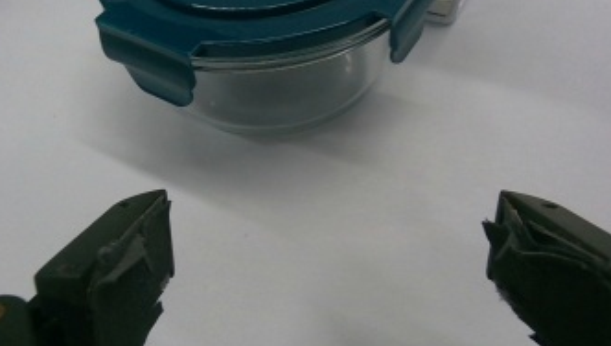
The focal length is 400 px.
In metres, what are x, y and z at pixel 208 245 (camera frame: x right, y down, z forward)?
(-0.042, 0.032, 0.172)

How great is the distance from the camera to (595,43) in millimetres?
241

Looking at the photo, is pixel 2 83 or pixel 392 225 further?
pixel 2 83

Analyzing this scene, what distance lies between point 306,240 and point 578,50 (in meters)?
0.198

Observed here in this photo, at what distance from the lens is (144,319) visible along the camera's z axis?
0.251ft

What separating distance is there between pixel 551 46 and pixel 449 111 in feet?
0.279

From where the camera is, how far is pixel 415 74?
0.231m

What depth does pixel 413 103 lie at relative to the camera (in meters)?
0.217

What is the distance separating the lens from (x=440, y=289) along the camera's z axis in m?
0.156

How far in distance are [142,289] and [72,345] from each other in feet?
0.052

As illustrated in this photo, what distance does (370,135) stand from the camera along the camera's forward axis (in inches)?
8.07

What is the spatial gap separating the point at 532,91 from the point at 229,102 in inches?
6.41

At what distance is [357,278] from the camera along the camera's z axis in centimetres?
16.0

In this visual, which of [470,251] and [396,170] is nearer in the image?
[470,251]

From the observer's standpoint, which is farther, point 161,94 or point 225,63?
point 161,94

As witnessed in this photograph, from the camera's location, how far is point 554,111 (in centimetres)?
21.0

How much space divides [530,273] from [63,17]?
328 millimetres

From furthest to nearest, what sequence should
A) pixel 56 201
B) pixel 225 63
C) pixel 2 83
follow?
pixel 2 83, pixel 56 201, pixel 225 63

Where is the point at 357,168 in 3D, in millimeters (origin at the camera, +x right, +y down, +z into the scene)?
(25, -2, 193)

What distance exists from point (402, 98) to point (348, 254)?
98 millimetres

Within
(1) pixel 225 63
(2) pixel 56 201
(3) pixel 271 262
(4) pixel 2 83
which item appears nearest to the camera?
(1) pixel 225 63

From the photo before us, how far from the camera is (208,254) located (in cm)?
17.0

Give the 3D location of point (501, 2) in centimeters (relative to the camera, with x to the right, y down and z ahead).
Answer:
(12.8, -11.1, 26.9)
